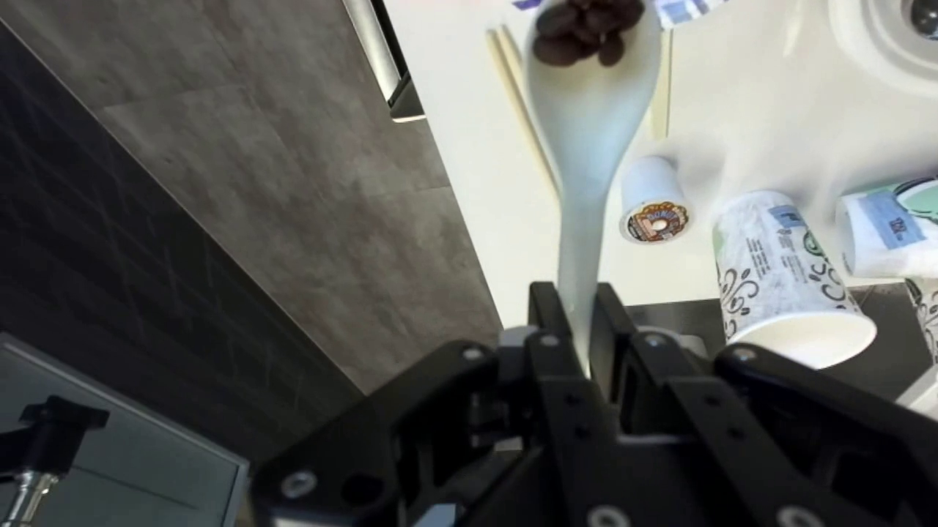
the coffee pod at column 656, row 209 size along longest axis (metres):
0.058
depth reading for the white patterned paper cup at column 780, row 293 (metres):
0.338
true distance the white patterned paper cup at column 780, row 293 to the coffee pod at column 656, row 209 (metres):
0.092
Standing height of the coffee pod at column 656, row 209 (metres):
0.048
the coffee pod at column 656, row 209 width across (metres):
0.039
